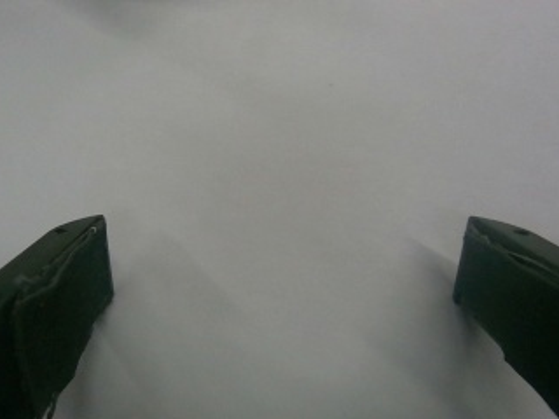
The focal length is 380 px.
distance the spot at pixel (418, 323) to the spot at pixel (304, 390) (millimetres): 38
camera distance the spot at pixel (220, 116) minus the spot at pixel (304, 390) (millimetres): 31
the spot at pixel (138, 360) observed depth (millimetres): 102
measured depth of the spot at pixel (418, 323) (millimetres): 114
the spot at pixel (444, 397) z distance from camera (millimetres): 108
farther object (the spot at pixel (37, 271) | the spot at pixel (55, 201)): spot at pixel (55, 201)
